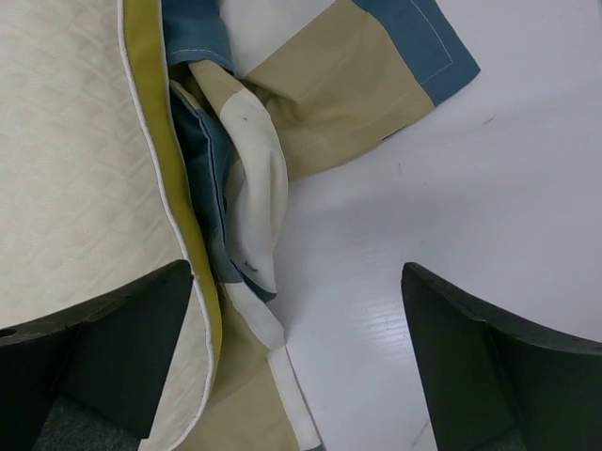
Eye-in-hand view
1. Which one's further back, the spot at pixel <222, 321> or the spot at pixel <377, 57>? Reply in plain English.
Comparing how far the spot at pixel <222, 321> and the spot at pixel <377, 57> are from the camera, the farther is the spot at pixel <377, 57>.
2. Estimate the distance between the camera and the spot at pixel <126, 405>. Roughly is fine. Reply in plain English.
The depth of the spot at pixel <126, 405> is 10cm.
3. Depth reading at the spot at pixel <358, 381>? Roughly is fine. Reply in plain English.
Along the camera's viewing axis, the spot at pixel <358, 381> is 30cm out.
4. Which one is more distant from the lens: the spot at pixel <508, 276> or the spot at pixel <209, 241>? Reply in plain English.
Of the spot at pixel <508, 276> and the spot at pixel <209, 241>, the one with the larger depth is the spot at pixel <508, 276>.
